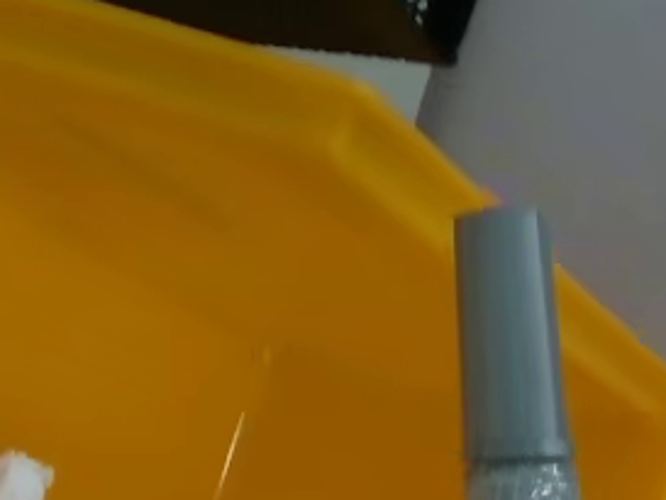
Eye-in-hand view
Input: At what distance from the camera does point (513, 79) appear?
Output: roughly 17.9 in
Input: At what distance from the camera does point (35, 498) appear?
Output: roughly 10.2 in
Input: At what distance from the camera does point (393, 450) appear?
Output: roughly 15.3 in
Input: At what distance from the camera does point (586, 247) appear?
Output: roughly 16.9 in
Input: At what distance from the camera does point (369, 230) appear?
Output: roughly 9.8 in
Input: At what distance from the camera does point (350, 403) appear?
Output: roughly 15.7 in
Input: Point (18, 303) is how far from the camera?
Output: roughly 12.7 in
